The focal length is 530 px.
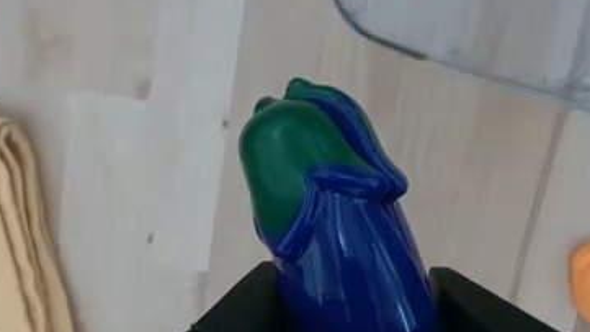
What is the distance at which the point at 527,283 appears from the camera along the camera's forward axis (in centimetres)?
32.0

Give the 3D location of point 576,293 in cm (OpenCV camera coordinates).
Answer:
(17.2, 7.8, 31.0)

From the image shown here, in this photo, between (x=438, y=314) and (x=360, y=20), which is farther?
(x=360, y=20)

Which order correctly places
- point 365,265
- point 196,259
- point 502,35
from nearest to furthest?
point 365,265 → point 502,35 → point 196,259

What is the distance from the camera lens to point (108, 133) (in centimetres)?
31.8

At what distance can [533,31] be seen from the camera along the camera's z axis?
0.978ft

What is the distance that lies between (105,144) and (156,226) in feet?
0.19

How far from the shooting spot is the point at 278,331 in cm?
8.6

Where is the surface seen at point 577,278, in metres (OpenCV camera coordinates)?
(0.170, 0.068, 0.306)

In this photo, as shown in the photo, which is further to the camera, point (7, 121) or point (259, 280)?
point (7, 121)

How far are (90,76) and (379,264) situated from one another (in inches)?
10.66

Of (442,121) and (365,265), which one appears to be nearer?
(365,265)

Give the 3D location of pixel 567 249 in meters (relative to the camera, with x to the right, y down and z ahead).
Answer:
(0.169, 0.051, 0.315)

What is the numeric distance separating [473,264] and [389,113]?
0.11 meters

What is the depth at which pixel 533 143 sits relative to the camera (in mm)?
307

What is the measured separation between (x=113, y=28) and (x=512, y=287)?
0.930 ft

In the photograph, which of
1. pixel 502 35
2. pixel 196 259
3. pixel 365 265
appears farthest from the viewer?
pixel 196 259

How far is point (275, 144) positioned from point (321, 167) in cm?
1.1

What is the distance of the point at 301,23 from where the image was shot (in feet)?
1.00

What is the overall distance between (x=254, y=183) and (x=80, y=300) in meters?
0.28

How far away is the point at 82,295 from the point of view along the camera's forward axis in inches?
13.07

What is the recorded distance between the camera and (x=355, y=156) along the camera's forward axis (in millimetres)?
97

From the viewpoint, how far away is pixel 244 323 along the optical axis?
0.08 metres
